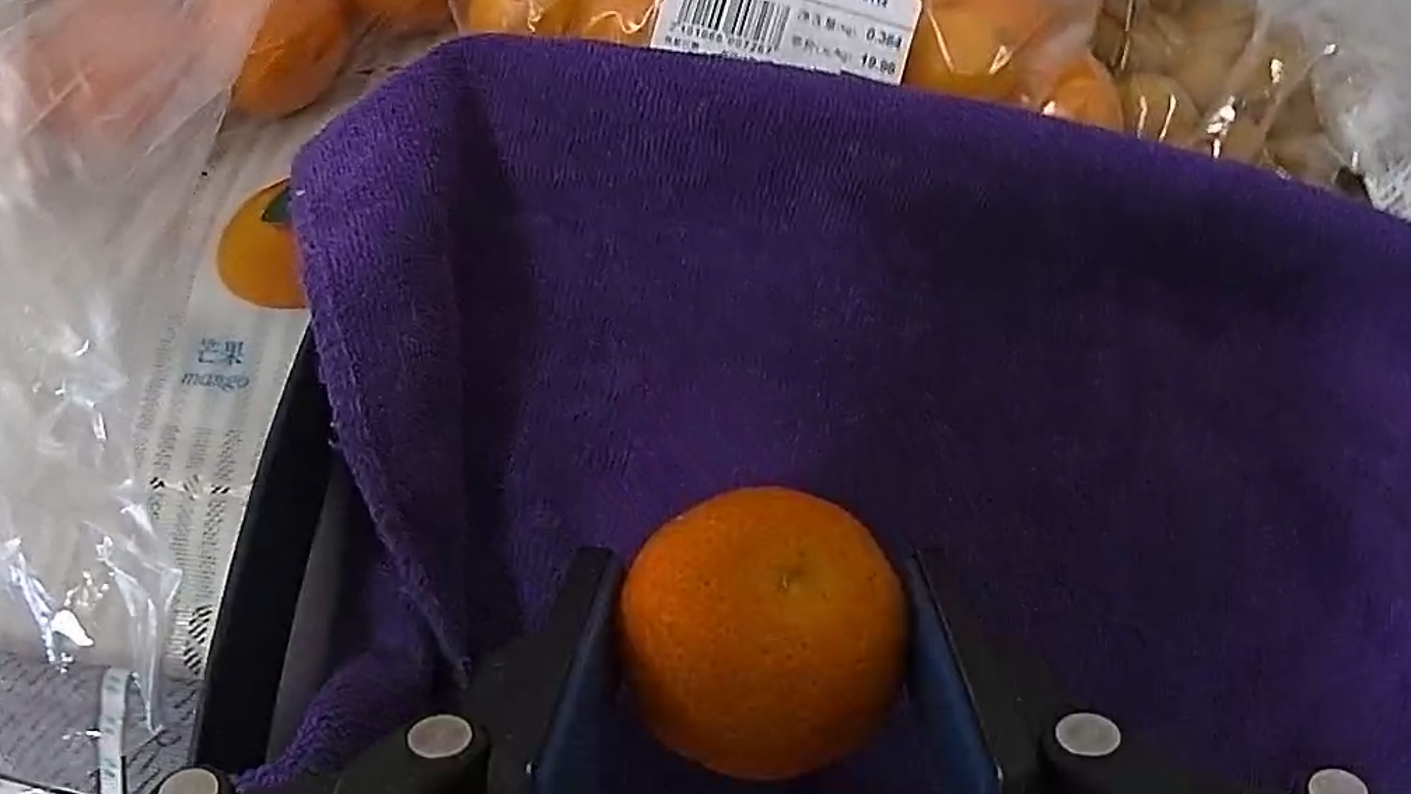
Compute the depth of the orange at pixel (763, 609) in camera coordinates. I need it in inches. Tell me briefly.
The orange at pixel (763, 609) sits about 3.8 inches away.
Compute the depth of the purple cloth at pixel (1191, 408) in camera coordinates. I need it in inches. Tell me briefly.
The purple cloth at pixel (1191, 408) sits about 6.7 inches away.
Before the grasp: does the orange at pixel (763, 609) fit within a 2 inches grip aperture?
yes
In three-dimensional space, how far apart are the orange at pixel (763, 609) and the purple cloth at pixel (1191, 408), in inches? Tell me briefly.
About 4.7 inches, straight-line.
